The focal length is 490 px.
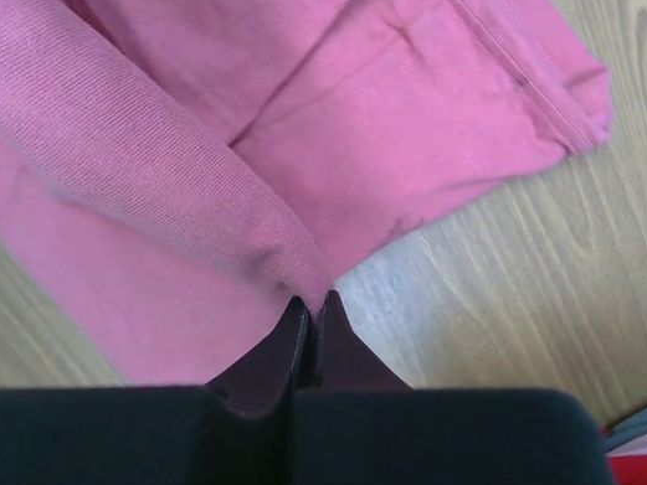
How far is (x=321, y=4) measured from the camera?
0.218 m

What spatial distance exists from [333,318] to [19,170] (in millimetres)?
149

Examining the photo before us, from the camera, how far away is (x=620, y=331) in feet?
0.905

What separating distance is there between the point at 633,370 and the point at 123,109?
0.302m

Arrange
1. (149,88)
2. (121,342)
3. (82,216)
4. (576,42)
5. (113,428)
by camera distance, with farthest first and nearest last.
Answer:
(576,42)
(121,342)
(82,216)
(149,88)
(113,428)

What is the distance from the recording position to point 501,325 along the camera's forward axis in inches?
10.63

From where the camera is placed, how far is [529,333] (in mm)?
272

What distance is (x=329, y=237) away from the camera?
9.74 inches

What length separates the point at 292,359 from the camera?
9.3cm

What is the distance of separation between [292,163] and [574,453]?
21.9cm

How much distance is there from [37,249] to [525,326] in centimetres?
24.5

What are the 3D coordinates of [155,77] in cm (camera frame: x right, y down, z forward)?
(-7.5, -7.4, 22.0)

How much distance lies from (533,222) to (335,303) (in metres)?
0.171

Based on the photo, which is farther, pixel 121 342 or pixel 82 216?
pixel 121 342

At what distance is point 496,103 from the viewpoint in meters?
0.235

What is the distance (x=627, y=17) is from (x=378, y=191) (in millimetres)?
160

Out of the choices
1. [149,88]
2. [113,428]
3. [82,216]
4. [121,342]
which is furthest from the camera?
[121,342]

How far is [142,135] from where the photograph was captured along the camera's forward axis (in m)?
0.125

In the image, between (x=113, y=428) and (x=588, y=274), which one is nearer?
(x=113, y=428)

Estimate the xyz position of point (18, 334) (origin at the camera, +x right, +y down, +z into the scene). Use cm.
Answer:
(-15.7, 4.7, 25.3)

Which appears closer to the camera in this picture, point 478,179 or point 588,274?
point 478,179

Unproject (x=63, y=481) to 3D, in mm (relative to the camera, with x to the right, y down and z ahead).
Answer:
(-16, 15, 31)

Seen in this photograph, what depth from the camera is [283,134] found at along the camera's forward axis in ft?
0.783
